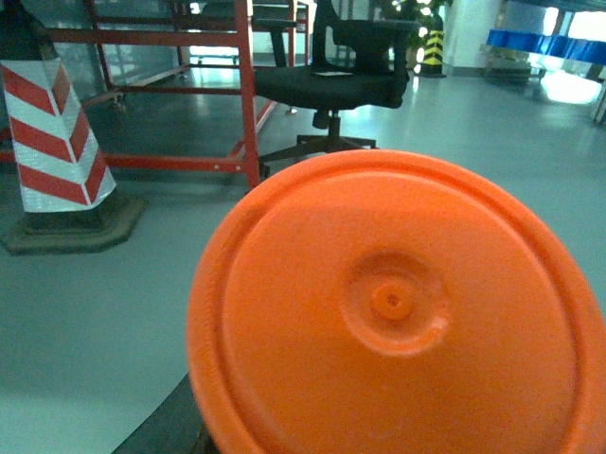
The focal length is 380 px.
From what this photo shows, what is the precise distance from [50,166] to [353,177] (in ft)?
4.232

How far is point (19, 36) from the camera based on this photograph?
0.966m

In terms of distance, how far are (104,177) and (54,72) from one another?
0.331 m

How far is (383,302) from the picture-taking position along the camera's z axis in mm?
65

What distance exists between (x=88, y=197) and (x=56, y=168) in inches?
4.44

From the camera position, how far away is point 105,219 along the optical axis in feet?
3.995

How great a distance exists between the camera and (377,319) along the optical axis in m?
0.065

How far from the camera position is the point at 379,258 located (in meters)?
0.065

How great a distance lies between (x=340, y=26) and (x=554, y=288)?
5.653 ft

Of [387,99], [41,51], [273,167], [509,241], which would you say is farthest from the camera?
[273,167]

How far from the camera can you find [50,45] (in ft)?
3.428

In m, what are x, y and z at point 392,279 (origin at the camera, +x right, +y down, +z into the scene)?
(0.014, 0.007, 0.065)

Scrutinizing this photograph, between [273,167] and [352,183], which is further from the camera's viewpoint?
[273,167]

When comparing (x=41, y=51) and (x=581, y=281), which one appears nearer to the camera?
(x=581, y=281)

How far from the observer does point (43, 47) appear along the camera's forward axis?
100.6 cm

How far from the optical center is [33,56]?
3.240 feet

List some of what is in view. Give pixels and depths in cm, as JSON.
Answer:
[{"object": "orange disc", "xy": [398, 313], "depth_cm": 6.4}]

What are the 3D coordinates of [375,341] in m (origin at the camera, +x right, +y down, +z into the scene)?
(0.011, 0.018, 0.065)
